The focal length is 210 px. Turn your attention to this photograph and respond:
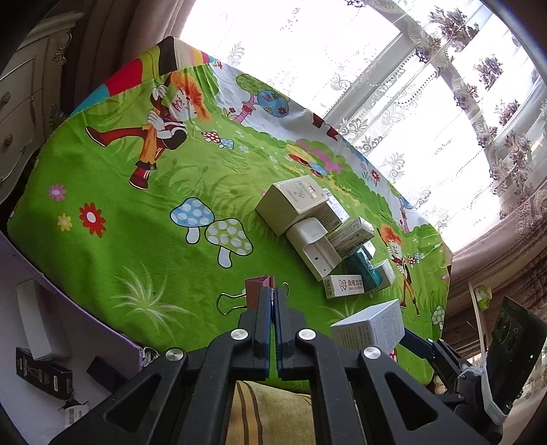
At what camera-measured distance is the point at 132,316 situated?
0.141 metres

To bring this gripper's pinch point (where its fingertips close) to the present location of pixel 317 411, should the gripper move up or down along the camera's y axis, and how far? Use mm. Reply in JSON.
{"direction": "down", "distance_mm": 19}

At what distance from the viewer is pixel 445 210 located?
0.700 metres

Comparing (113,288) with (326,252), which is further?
(326,252)

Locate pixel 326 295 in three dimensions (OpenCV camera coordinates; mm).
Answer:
(75, 79, 266)

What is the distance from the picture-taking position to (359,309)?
294 millimetres

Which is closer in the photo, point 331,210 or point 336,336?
point 336,336

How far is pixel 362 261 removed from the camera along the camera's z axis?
0.307 m

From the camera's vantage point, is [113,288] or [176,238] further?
[176,238]

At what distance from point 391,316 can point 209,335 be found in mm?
166

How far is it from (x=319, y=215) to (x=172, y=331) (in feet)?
0.899

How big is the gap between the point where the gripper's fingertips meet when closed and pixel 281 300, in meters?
0.024

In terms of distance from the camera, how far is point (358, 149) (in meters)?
0.615

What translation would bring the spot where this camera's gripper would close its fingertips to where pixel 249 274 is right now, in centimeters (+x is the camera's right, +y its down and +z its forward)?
(-2.2, 0.7, 9.7)

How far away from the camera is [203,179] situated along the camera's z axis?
27.0cm

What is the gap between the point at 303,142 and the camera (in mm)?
524

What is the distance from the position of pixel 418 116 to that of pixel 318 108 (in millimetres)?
348

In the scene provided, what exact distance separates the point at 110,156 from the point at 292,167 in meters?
0.338

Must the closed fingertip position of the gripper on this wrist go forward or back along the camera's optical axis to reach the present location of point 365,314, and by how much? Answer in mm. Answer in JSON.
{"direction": "forward", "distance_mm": 23}

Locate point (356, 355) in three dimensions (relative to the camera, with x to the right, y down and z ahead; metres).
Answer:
(0.035, 0.048, 0.070)

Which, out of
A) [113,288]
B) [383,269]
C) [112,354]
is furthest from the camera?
[383,269]

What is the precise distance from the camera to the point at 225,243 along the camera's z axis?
0.768ft

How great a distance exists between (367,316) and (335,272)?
0.558 ft

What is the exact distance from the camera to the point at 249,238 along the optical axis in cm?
25.6

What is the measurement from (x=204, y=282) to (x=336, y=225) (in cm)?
22.1

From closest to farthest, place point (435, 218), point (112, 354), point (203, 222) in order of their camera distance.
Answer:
1. point (112, 354)
2. point (203, 222)
3. point (435, 218)

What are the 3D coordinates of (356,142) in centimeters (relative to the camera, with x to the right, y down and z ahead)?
(28.6, -31.0, 60.4)
